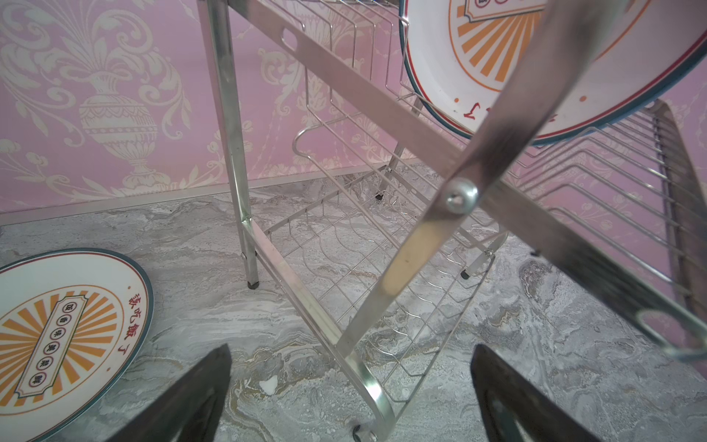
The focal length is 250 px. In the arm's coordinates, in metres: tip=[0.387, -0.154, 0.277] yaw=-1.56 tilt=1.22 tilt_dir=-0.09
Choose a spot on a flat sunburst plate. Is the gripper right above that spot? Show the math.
Flat sunburst plate: at (69, 325)
Spot straight below the gripper: (293, 425)
Error right in the picture ≈ -0.269 m
Error up in the picture ≈ 0.081 m
Picture right, in the arm's axes = (cos(yaw), sin(yaw)) = (cos(-1.56), sin(-1.56)) = (0.011, -1.000)
Picture up, in the arm's axes = (-sin(yaw), cos(yaw)) = (1.000, 0.011)
Move = error right × picture right + error up × picture up = -0.269 × (0.011, -1.000) + 0.081 × (1.000, 0.011) = (0.078, 0.270) m
Target = tip + move = (0.387, -0.154) + (0.078, 0.270) = (0.465, 0.116) m
Distance to move = √(0.078² + 0.270²) = 0.281 m
Lined up (within 0.02 m)? 0.281 ≥ 0.02, so no
